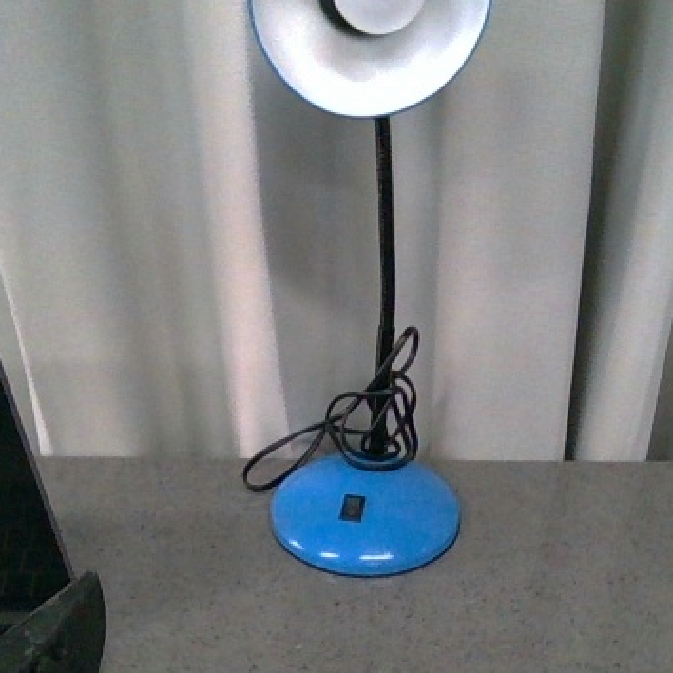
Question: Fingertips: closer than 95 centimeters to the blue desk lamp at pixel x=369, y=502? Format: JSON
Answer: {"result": true}

